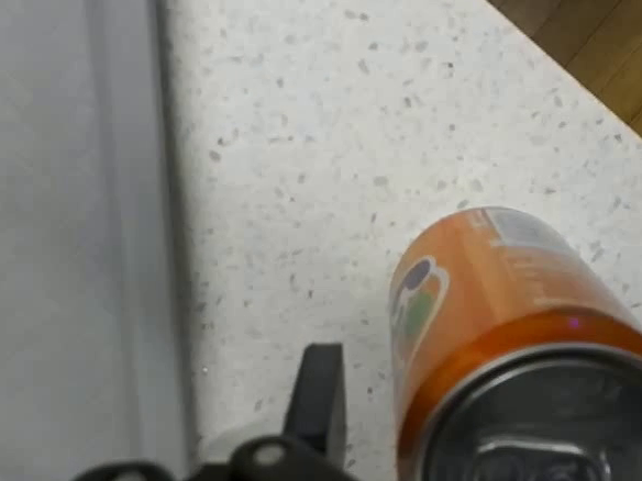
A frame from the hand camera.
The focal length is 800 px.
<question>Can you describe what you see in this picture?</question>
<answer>An orange drink can stands on a white speckled surface beside a flat grey object, with part of my black gripper at the bottom edge and some wooden floor in the top right corner.</answer>
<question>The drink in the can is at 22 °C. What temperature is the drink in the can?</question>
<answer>22 °C</answer>
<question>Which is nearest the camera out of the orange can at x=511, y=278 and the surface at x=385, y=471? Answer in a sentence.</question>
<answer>Pretty sure it's the orange can at x=511, y=278.</answer>
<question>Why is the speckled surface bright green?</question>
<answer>The speckled surface isn't green; it is white with grey flecks.</answer>
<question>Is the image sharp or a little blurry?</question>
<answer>A little blurry</answer>
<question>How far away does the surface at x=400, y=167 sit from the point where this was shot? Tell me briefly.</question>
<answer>About 22.6 centimetres from the camera.</answer>
